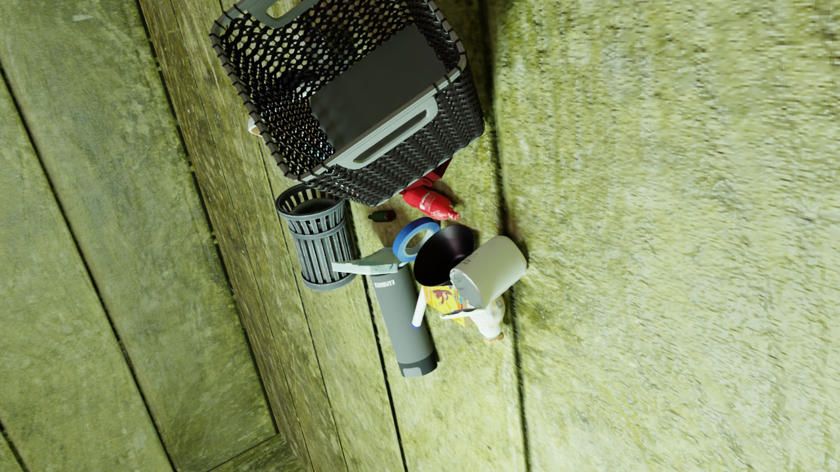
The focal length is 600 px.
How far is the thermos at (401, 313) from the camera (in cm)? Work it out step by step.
Edges: (389, 273), (421, 376)
True size across the line of sight ≈ 22.9 cm
Size in the image = √((421 − 389)² + (376 − 273)²) = 108 px
Distance from the camera = focal length × true size ÷ size in the image = 600 × 22.9 ÷ 108 = 127.2 cm
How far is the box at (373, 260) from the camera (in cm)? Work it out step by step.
Edges: (336, 271), (406, 262)
True size across the line of sight ≈ 14.3 cm
Size in the image = √((406 − 336)² + (271 − 262)²) = 71 px
Distance from the camera = focal length × true size ÷ size in the image = 600 × 14.3 ÷ 71 = 120.8 cm
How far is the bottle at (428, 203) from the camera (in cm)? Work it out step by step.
Edges: (406, 191), (459, 219)
True size across the line of sight ≈ 10.4 cm
Size in the image = √((459 − 406)² + (219 − 191)²) = 60 px
Distance from the camera = focal length × true size ÷ size in the image = 600 × 10.4 ÷ 60 = 104.0 cm
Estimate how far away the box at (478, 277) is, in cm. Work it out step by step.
Edges: (441, 317), (520, 251)
True size across the line of sight ≈ 15.6 cm
Size in the image = √((520 − 441)² + (317 − 251)²) = 103 px
Distance from the camera = focal length × true size ÷ size in the image = 600 × 15.6 ÷ 103 = 90.9 cm
